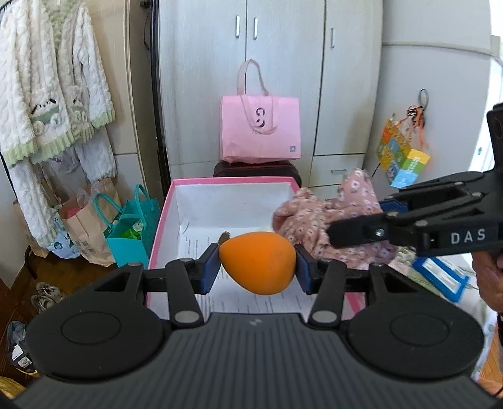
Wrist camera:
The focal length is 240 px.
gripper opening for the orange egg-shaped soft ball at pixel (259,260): 4.3 cm.
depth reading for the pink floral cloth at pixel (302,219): 16.6 cm.
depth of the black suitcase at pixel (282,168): 96.0 cm.
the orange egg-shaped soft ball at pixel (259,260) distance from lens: 12.1 cm.
